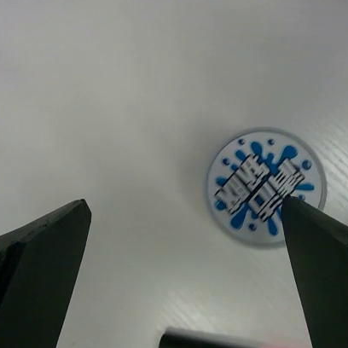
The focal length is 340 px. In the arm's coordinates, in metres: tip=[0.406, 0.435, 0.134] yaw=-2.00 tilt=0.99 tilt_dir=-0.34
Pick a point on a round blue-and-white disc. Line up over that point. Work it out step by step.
Round blue-and-white disc: at (263, 187)
Where the gripper would land: (209, 202)
Offset right in the image ~ 0.037 m
Offset up in the image ~ 0.008 m
Image right, in the arm's axes = (cos(yaw), sin(yaw)) = (cos(-2.00), sin(-2.00)) = (-0.416, -0.909)
Image up, in the arm's axes = (-sin(yaw), cos(yaw)) = (0.909, -0.416)
Move = offset right * image right + offset up * image up = 0.037 * (-0.416, -0.909) + 0.008 * (0.909, -0.416) = (-0.008, -0.037) m
New position = tip + move = (0.406, 0.435) + (-0.008, -0.037) = (0.398, 0.398) m
Length of the move = sqrt((-0.008)**2 + (-0.037)**2) = 0.038 m
Lined up to begin with (within 0.02 m)? 0.038 >= 0.02, so no
